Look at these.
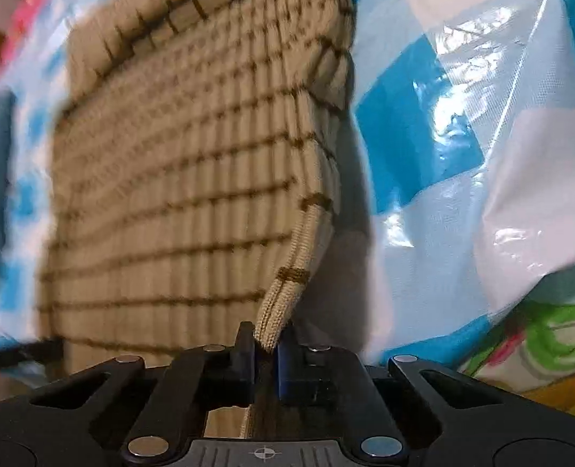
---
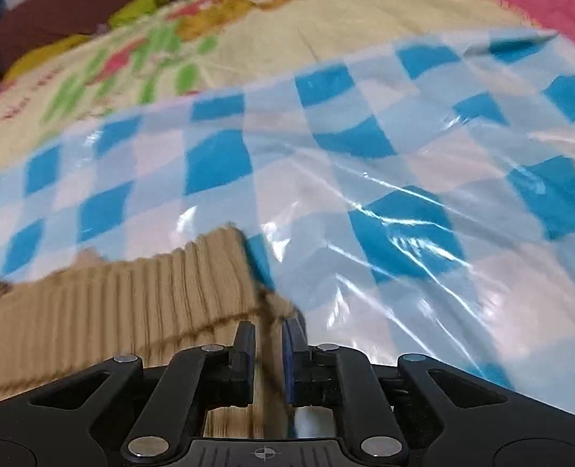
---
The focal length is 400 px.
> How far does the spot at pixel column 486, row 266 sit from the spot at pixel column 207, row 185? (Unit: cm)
about 19.5 centimeters
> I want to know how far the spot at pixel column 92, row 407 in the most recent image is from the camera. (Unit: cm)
about 6.3 centimeters
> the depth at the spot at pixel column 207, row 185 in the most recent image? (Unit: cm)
about 28.5 centimeters
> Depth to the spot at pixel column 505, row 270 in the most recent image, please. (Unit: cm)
about 18.3 centimeters
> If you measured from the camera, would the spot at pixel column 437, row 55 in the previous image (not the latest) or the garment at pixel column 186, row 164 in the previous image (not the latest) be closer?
the spot at pixel column 437, row 55 in the previous image (not the latest)
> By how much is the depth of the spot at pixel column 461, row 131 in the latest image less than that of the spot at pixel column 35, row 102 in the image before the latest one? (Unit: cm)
19.5 centimeters
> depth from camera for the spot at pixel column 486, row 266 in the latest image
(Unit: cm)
about 18.7 centimeters
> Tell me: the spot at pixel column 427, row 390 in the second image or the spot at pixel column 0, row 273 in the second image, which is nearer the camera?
the spot at pixel column 427, row 390 in the second image
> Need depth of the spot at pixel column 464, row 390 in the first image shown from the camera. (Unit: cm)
about 7.4 centimeters
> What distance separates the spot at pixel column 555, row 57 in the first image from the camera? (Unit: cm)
about 9.6 centimeters
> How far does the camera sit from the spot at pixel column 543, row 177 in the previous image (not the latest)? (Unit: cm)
about 9.8 centimeters
